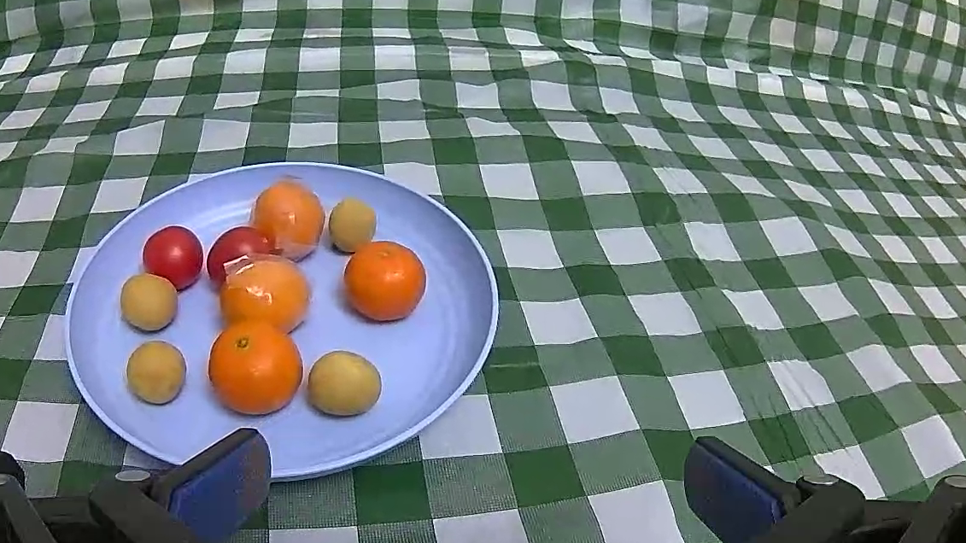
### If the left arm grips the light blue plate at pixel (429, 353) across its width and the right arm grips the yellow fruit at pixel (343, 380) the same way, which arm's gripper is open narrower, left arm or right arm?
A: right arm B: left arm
A

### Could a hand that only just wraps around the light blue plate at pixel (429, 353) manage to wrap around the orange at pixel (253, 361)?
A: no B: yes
B

